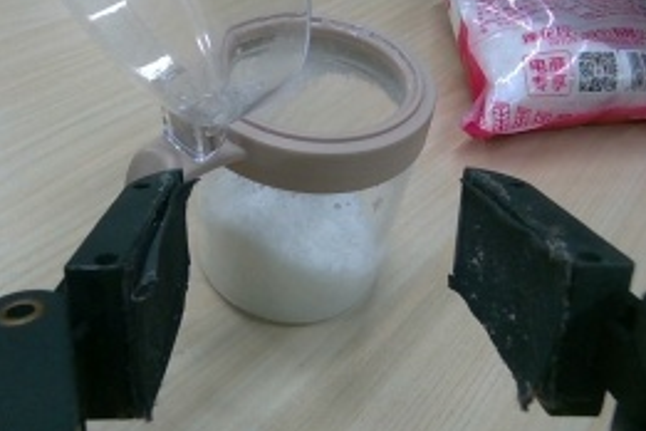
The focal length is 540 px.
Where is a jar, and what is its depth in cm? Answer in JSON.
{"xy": [290, 214], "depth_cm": 16.5}
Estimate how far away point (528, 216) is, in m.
0.08
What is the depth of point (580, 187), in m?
0.28
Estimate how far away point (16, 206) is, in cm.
24.1
